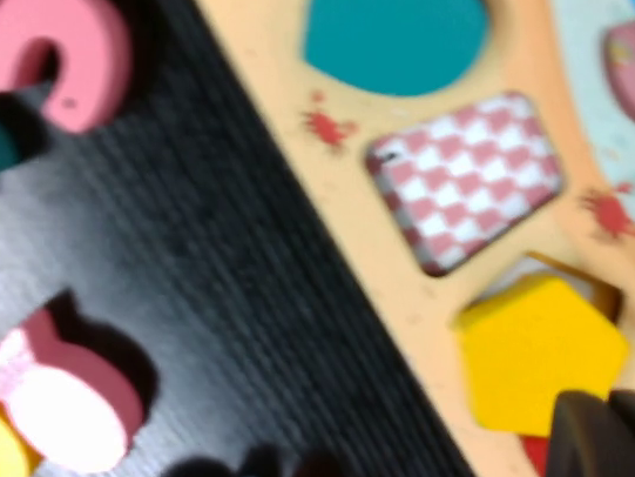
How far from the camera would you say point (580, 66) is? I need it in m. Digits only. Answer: 0.141
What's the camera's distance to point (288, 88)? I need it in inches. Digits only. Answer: 5.7
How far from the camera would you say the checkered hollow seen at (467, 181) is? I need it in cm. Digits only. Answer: 14.9
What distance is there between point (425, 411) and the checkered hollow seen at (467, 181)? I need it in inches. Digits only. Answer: 2.3
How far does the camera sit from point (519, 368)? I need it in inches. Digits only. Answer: 6.1
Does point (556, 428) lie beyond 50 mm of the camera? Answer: yes
